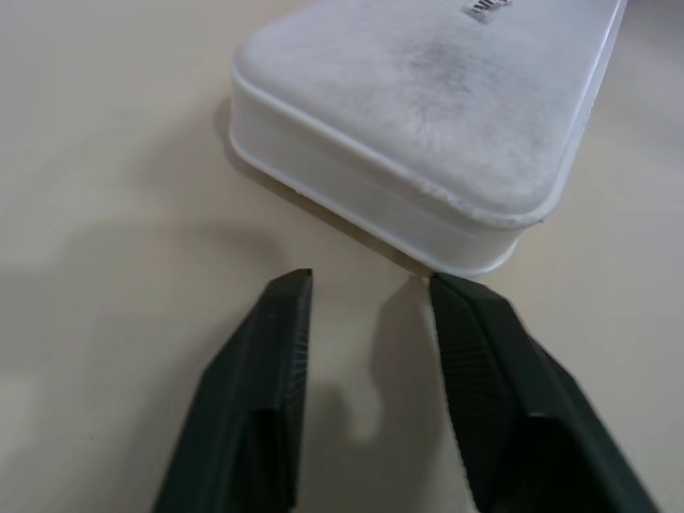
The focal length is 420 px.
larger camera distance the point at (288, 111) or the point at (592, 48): The point at (592, 48).
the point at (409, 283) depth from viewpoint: 4.4 inches.
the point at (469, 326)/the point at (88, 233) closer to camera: The point at (469, 326).
